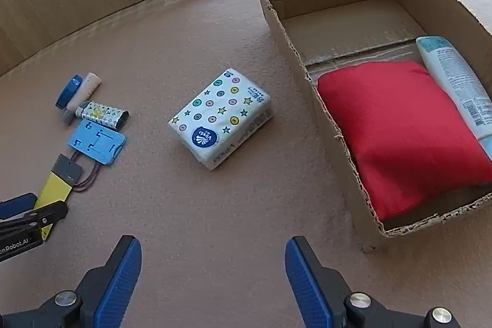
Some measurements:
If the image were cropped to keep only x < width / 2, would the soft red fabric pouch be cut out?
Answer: yes
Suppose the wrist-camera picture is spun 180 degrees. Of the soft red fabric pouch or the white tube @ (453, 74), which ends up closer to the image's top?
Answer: the soft red fabric pouch
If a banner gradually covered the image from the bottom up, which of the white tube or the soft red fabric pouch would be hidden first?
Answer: the soft red fabric pouch
